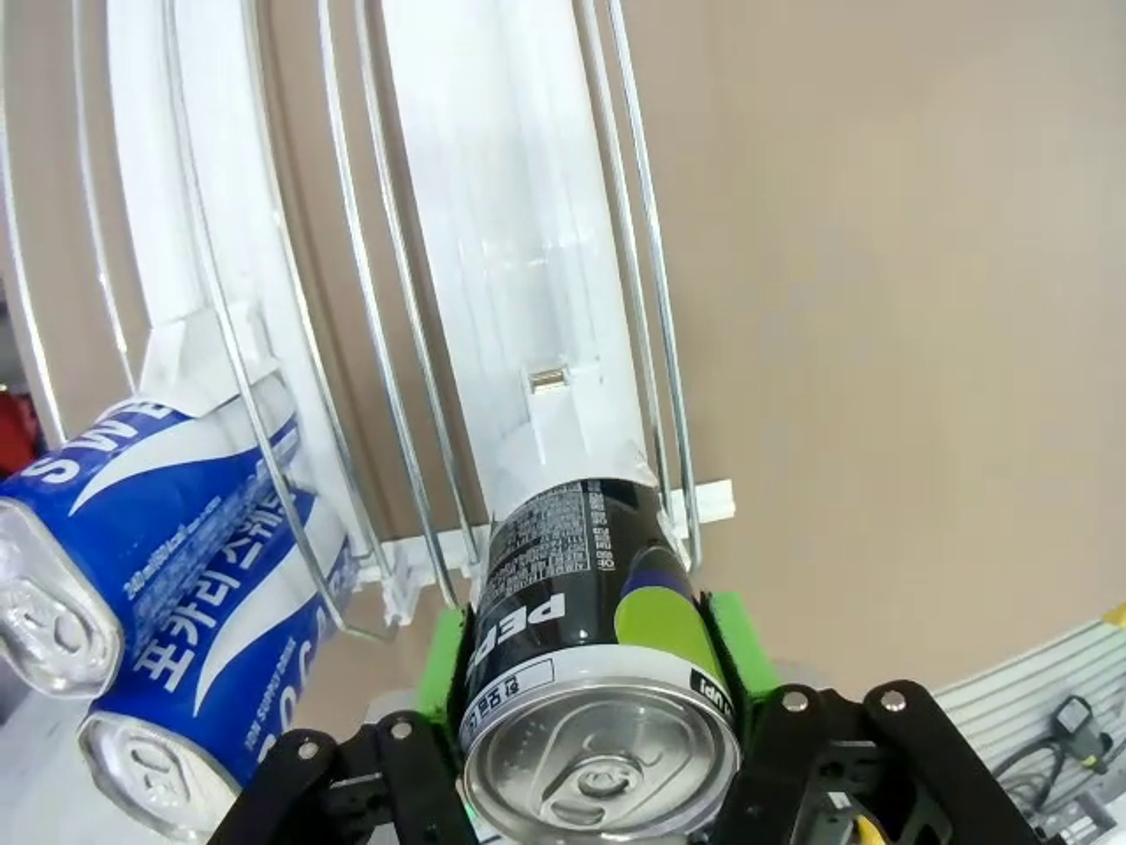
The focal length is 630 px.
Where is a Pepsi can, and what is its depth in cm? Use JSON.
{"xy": [581, 562], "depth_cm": 13.5}
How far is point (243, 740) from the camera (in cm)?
13.1
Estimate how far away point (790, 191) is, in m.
0.216
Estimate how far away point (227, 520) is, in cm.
16.4
